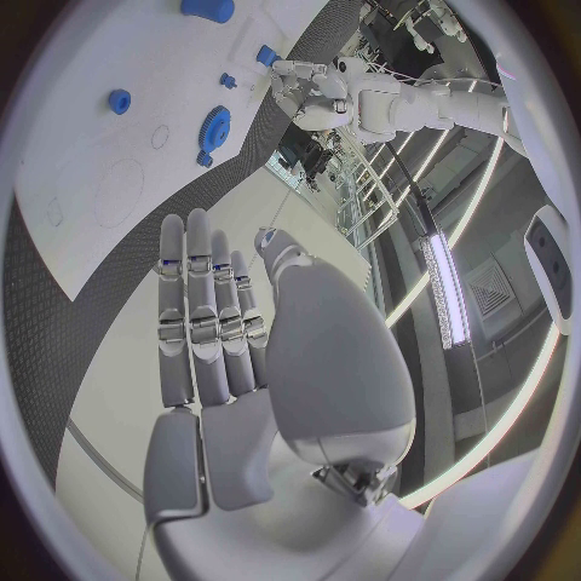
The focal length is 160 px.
Prompt: Please report the distance between the lens and the point at (222,130).
Response: About 19.2 centimeters

Prompt: Is the point at (416,268) farther from the camera than the point at (144,269), or is it the other way around?
Response: The point at (416,268)

Prompt: What's nearer the camera in this picture, the point at (183,191) or the point at (403,264)?
Response: The point at (183,191)

